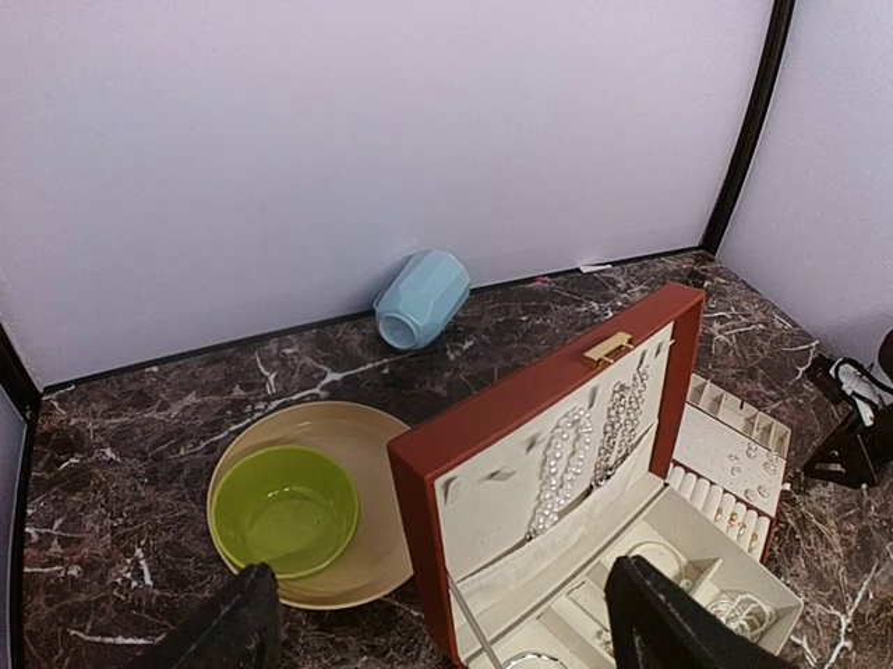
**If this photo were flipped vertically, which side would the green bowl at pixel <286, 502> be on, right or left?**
Left.

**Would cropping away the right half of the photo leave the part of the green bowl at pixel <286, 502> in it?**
Yes.

